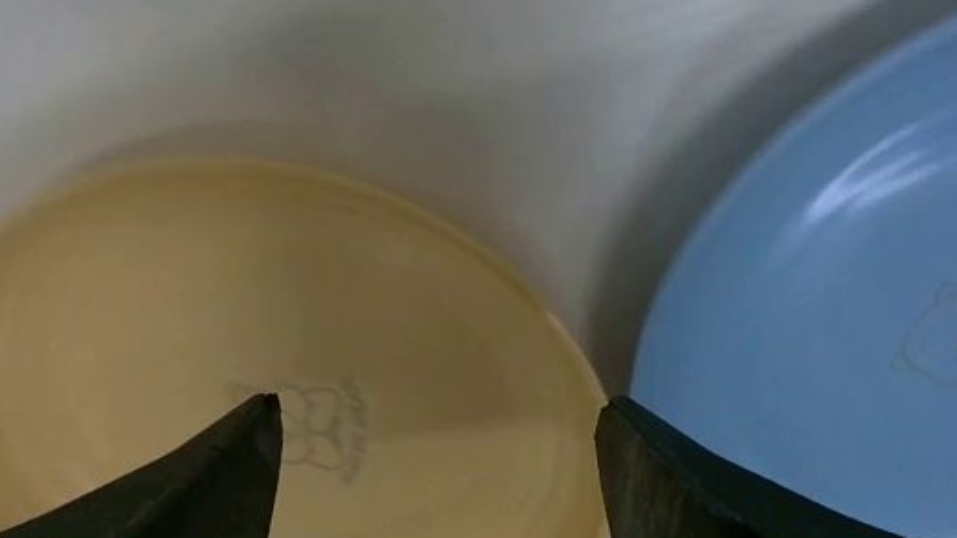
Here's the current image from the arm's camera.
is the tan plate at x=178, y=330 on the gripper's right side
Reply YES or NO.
NO

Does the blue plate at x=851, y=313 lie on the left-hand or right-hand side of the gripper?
right

